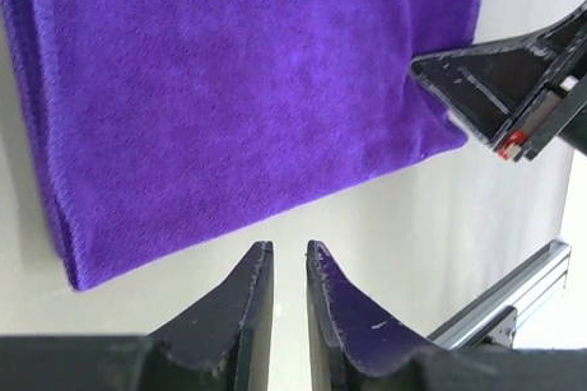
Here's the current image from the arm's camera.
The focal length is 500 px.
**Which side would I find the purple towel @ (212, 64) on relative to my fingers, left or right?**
Left.

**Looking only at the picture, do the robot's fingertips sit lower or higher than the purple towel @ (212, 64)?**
Lower.

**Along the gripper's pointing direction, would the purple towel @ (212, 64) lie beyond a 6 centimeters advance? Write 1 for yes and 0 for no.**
1

